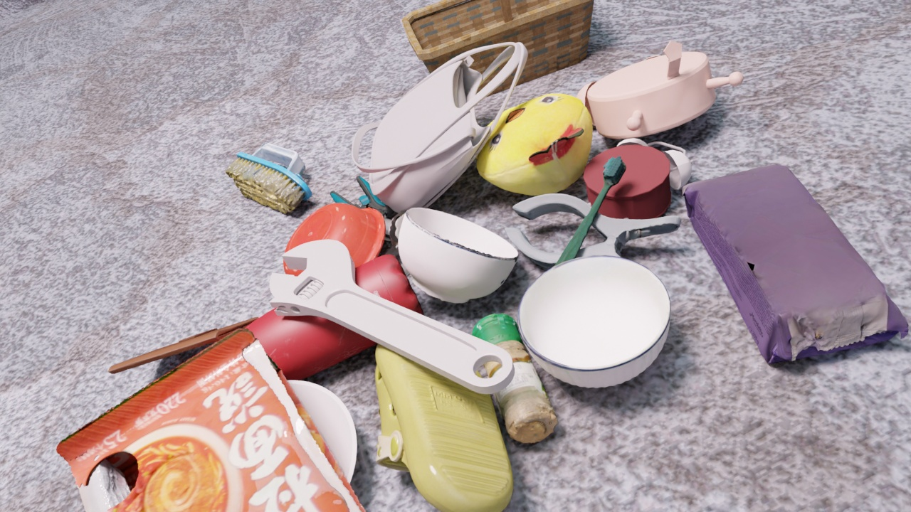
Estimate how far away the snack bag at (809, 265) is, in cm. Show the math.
Edge pixels: (744, 171), (841, 350)
Real span across the line of sight ≈ 16.9 cm
Apparent span = sqrt((841 - 744)^2 + (350 - 171)^2) = 204 px
Focal length ≈ 650 px
Depth = focal length * real span / apparent span = 650 * 16.9 / 204 = 53.8 cm
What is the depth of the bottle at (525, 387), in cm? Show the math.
Edge pixels: (485, 316), (539, 442)
Real span across the line of sight ≈ 11.2 cm
Apparent span = sqrt((539 - 485)^2 + (442 - 316)^2) = 137 px
Depth = focal length * real span / apparent span = 650 * 11.2 / 137 = 53.1 cm
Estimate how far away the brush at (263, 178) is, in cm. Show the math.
Edge pixels: (225, 170), (304, 170)
Real span across the line of sight ≈ 10.2 cm
Apparent span = 304 - 225 = 79 px
Depth = focal length * real span / apparent span = 650 * 10.2 / 79 = 83.9 cm
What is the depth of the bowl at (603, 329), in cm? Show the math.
Edge pixels: (518, 322), (669, 322)
Real span across the line of sight ≈ 12.2 cm
Apparent span = 669 - 518 = 151 px
Depth = focal length * real span / apparent span = 650 * 12.2 / 151 = 52.5 cm
